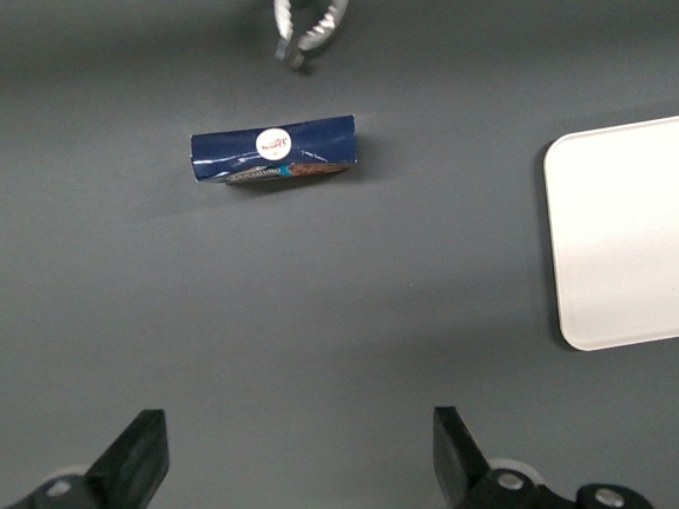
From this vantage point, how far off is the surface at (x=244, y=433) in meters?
0.537
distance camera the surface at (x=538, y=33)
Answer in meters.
0.486
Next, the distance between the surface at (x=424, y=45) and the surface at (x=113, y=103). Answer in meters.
0.327
